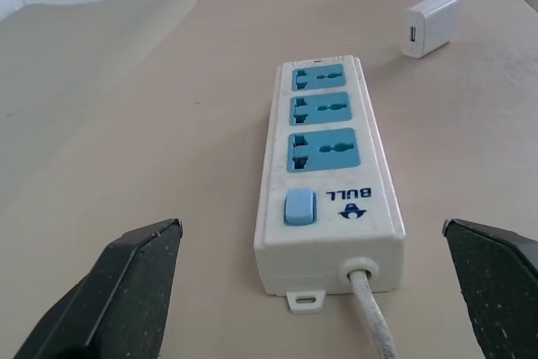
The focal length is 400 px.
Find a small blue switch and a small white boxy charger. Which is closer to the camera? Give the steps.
Small blue switch: pixel (301, 199), depth: about 14.6 cm
Small white boxy charger: pixel (430, 19), depth: about 29.2 cm
Compare the depths: 14.6 < 29.2
Answer: small blue switch
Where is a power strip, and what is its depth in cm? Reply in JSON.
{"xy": [329, 223], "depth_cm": 14.0}
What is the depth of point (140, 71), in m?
0.38
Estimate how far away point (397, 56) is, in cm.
31.4
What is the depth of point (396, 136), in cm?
23.5
